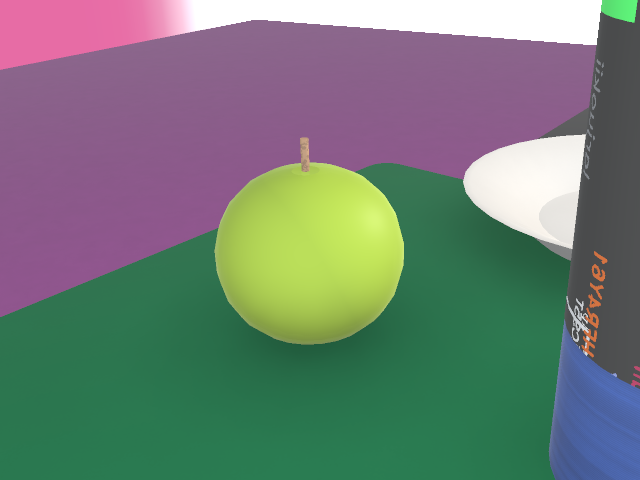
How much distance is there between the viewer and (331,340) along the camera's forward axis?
0.22m

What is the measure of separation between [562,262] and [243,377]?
0.14 meters

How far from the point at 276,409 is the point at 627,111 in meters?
0.12

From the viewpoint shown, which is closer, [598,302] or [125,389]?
[598,302]

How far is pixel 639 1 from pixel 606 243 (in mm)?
45

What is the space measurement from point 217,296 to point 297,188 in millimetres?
72

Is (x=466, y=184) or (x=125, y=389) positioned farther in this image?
(x=466, y=184)

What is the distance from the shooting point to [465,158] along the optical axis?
2624mm

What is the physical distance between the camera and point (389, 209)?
223 millimetres

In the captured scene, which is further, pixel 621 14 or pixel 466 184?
pixel 466 184

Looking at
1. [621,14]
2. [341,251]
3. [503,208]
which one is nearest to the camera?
[621,14]

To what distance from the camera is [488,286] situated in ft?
0.87

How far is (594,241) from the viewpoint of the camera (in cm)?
14.5

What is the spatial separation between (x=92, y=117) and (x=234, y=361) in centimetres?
336.0

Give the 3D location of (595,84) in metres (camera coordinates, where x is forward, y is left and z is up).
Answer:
(0.141, -0.054, 0.030)

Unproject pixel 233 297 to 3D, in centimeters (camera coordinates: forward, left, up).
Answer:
(21.9, 2.6, -1.7)

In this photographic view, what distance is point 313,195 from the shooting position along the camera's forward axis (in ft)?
0.69

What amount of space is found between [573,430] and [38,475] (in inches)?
5.19

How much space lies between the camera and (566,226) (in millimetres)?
302

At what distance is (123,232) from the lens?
2.13 meters

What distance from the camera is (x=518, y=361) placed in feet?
0.73

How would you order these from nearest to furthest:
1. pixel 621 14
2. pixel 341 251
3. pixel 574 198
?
pixel 621 14, pixel 341 251, pixel 574 198

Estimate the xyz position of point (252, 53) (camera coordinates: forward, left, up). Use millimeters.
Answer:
(4714, 439, 1214)
